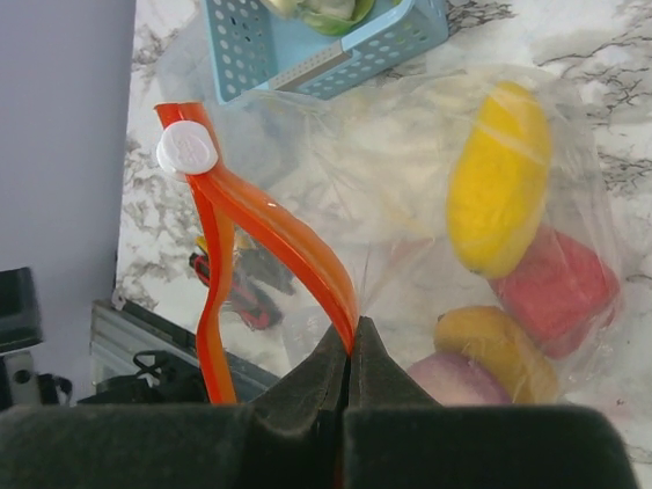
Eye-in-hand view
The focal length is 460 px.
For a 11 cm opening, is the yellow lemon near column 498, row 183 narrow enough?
yes

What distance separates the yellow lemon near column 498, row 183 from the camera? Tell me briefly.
The camera is 25.7 cm from the yellow lemon near column 498, row 183.

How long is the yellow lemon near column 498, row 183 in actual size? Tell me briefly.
I'd say 11.1 cm.

